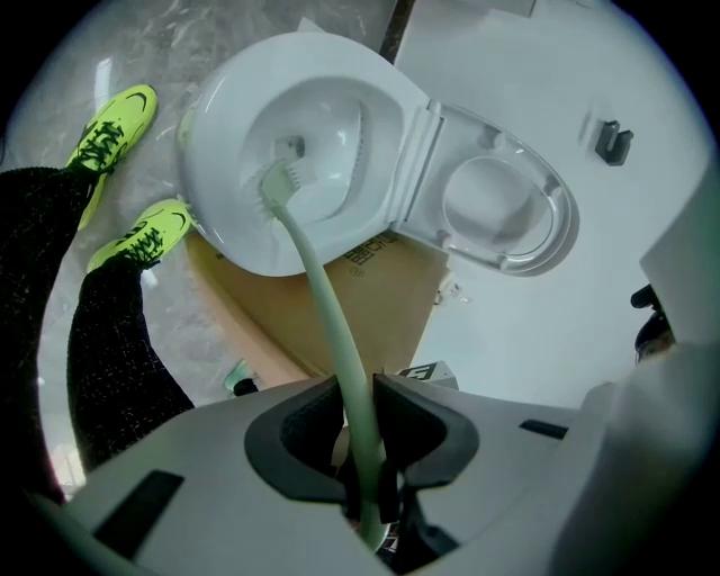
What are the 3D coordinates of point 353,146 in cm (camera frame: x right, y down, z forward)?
(-1.3, -38.7, 37.5)

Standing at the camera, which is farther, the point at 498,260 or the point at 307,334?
the point at 498,260

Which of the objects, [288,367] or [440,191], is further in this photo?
[440,191]

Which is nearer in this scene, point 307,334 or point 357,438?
point 357,438

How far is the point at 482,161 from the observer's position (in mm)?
324

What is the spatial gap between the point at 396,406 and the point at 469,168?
1.818 feet

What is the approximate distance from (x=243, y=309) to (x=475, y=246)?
60.8 centimetres

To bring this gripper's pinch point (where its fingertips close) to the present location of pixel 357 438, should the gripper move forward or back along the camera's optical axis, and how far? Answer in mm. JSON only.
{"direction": "back", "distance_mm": 27}

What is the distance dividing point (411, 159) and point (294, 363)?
0.521 metres

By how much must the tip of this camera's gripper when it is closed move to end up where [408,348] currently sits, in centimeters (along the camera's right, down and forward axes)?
(9.4, 6.2, 21.7)

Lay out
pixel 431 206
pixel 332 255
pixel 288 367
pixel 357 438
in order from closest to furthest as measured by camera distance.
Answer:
pixel 357 438 < pixel 288 367 < pixel 332 255 < pixel 431 206

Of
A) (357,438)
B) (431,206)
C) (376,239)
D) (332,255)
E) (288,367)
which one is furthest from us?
(376,239)

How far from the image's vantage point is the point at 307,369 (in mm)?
258

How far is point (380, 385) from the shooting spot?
0.309 feet

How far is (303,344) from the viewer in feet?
0.903

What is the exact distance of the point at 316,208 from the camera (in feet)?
1.406

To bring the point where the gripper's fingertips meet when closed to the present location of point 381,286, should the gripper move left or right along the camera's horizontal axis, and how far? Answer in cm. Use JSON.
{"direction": "right", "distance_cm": 4.7}

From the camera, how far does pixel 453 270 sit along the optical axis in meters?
0.699

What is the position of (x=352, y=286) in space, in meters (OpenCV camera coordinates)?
(-0.013, -0.011, 0.375)

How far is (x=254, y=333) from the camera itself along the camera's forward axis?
0.275m

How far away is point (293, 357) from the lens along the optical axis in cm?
26.3

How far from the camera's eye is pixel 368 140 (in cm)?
34.6

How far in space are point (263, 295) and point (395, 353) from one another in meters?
0.280

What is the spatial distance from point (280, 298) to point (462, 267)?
0.711m

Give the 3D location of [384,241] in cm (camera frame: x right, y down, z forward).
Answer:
(8.3, -16.3, 53.8)

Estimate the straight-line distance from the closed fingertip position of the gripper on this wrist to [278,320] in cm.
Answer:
23.4

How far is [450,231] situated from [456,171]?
6.61 inches
